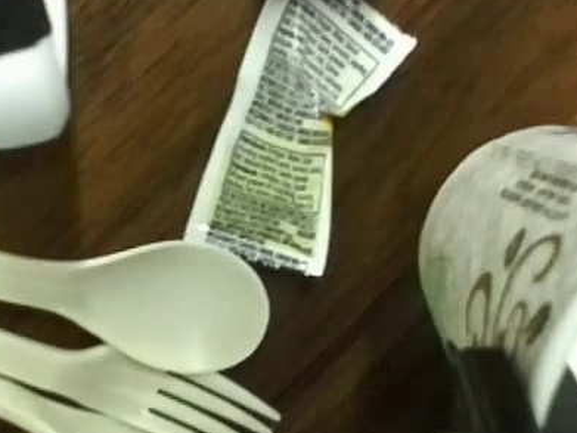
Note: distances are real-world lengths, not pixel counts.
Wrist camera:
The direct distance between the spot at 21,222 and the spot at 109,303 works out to 0.030 m.
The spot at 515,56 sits 0.300 m from the camera.
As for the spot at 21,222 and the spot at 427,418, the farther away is the spot at 427,418.
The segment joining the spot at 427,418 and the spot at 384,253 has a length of 0.060 m.
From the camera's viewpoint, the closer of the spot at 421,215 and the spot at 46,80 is the spot at 46,80.
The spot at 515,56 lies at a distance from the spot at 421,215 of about 0.051 m.
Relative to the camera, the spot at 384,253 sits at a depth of 0.309 m.
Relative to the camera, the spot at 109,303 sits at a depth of 0.280 m.
